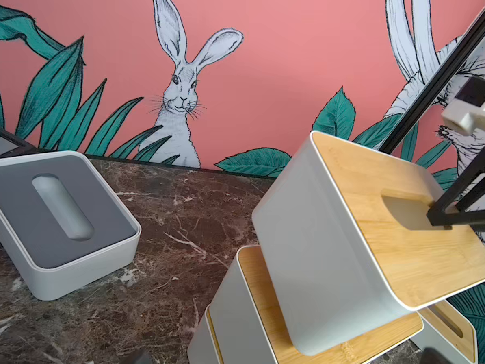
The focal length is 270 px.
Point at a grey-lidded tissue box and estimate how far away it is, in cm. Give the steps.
Position in the image: (67, 231)
Edge pixels: (23, 156), (97, 278)
Size in pixels = sqrt((97 - 23)**2 + (278 - 156)**2) = 143 px
True size ~ 18.8 cm
Distance from the camera = focal length * true size / size in pixels = 270 * 18.8 / 143 = 35.5 cm
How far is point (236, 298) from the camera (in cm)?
25.4
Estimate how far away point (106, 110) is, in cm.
49.8
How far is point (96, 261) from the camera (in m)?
0.337
